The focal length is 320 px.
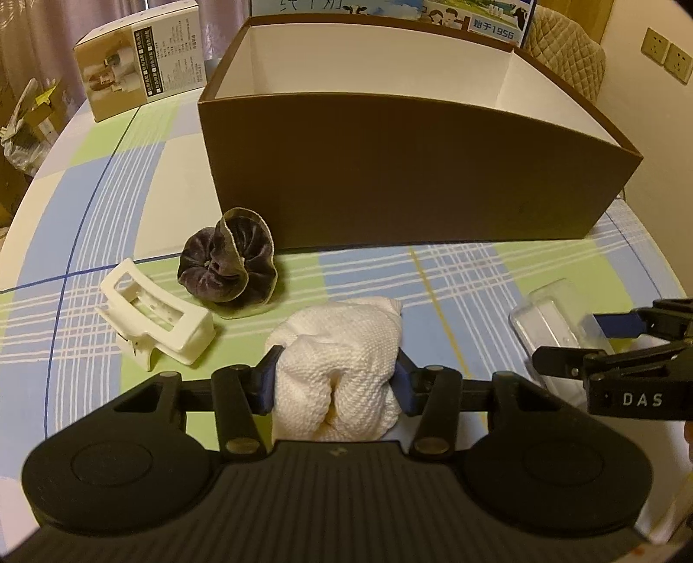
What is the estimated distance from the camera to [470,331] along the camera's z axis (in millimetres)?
205

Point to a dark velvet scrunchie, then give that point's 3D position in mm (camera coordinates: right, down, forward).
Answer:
[228, 264], at (-60, -6, 168)

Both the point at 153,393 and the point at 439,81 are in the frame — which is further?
the point at 439,81

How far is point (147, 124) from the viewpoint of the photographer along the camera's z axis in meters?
0.326

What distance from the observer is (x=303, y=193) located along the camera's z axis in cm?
18.7

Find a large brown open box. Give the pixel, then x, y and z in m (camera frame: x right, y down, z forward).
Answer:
(402, 173), at (0.037, -0.060, 0.181)

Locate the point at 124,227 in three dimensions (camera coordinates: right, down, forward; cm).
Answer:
(-18.5, -4.2, 23.4)

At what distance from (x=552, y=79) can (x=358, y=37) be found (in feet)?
0.758

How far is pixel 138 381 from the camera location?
0.167 metres

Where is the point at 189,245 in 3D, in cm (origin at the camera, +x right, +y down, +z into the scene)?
(-9.5, -1.9, 19.2)

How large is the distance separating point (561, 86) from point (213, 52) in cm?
48.1

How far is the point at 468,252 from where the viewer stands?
24.3cm

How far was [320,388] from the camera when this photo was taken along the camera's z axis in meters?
0.115

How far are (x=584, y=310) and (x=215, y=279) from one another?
285 mm

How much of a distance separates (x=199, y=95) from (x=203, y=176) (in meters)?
0.193

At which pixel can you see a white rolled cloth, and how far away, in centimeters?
(341, 346), 12.0 centimeters

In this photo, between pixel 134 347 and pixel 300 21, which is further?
pixel 300 21

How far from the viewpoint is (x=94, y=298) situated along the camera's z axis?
7.71 inches

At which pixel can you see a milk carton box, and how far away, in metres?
(476, 17), 0.389 metres

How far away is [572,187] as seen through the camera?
7.84 inches

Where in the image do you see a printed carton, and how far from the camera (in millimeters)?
(138, 73), 314 millimeters

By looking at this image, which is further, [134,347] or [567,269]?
[567,269]
